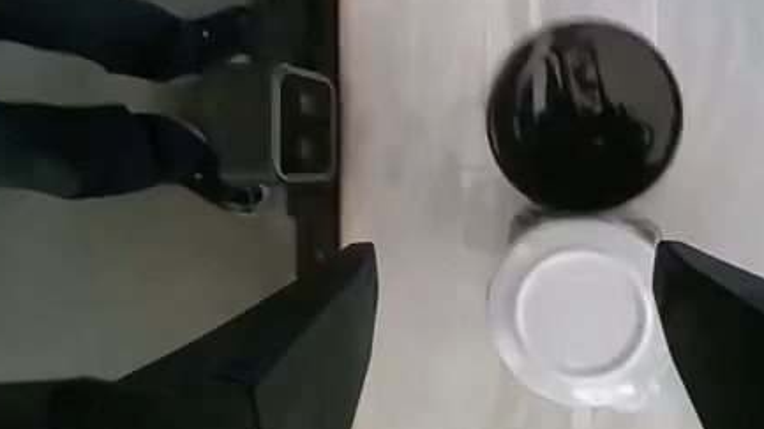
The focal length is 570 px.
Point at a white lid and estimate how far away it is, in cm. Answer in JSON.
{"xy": [572, 313], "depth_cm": 13.4}
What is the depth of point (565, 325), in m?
0.134
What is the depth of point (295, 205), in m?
0.257
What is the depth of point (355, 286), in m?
0.089
